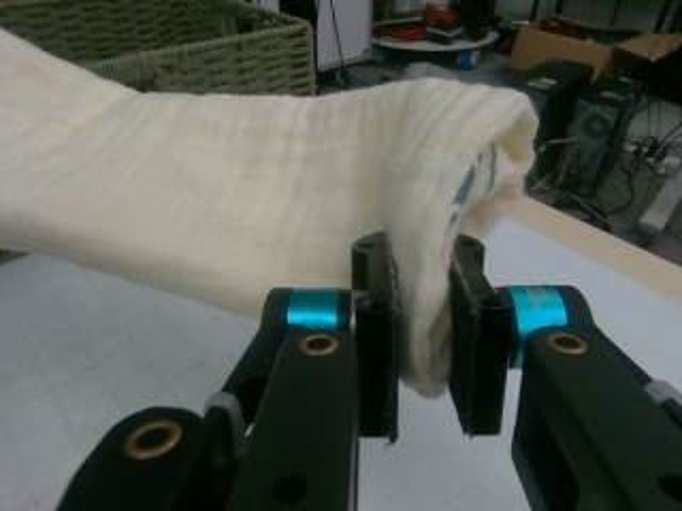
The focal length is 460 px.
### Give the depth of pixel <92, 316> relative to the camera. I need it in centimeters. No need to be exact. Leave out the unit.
31

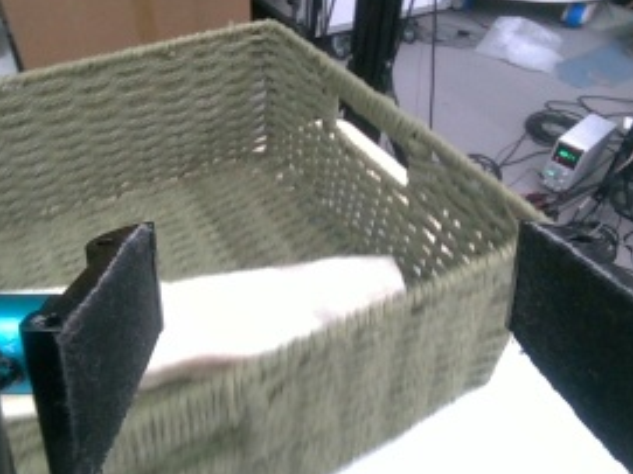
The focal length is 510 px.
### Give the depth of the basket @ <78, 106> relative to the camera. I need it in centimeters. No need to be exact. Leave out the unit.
33

